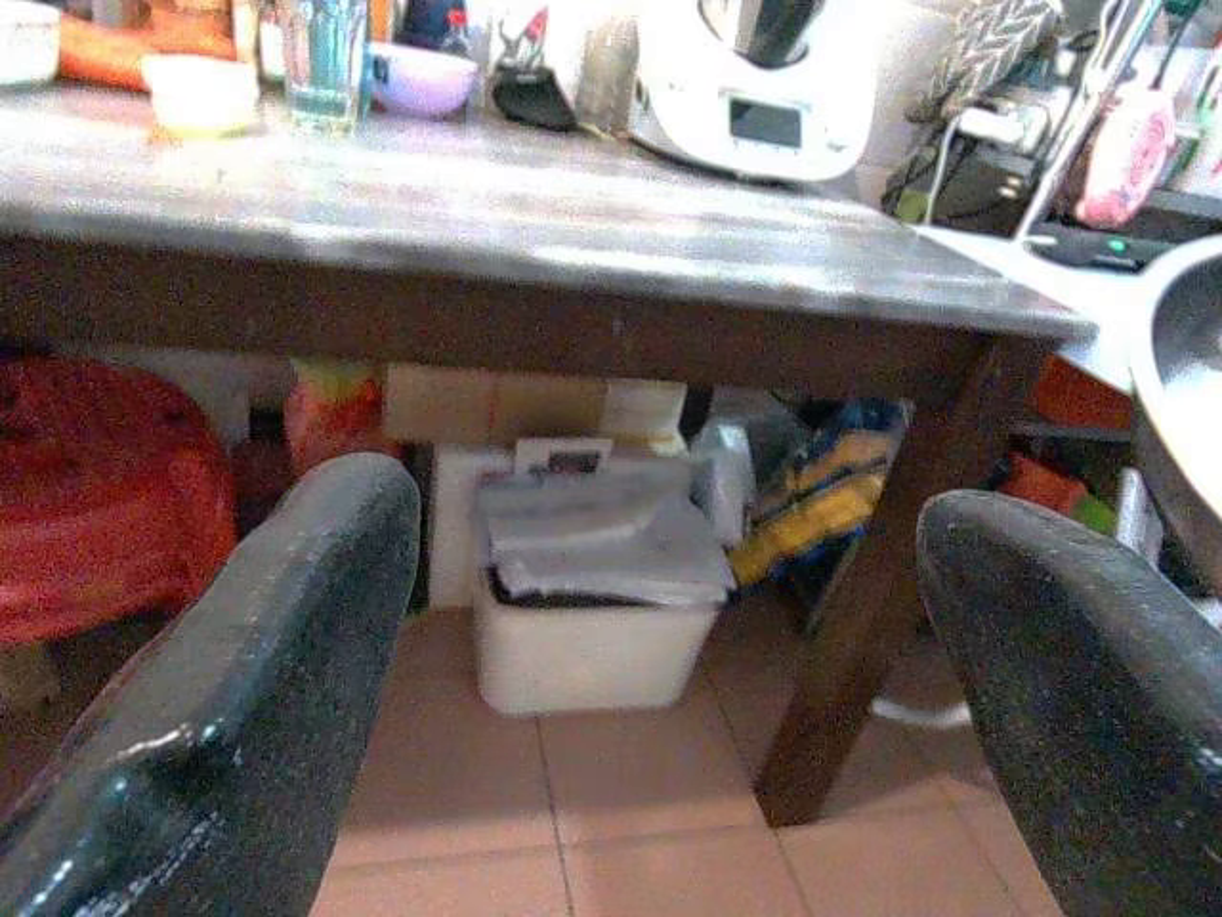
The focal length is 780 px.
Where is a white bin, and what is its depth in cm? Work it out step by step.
Location: (548, 660)
Edge pixels: (475, 640), (692, 672)
Apparent span = √((692 - 475)² + (672 - 640)²) = 219 px
True span ≈ 30.3 cm
Distance from the camera = focal length × true span / apparent span = 780 × 30.3 / 219 = 107.9 cm
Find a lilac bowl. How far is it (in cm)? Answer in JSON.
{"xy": [426, 85], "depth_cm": 84.4}
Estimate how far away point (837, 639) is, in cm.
82.8
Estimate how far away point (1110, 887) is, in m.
0.07
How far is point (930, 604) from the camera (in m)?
0.10
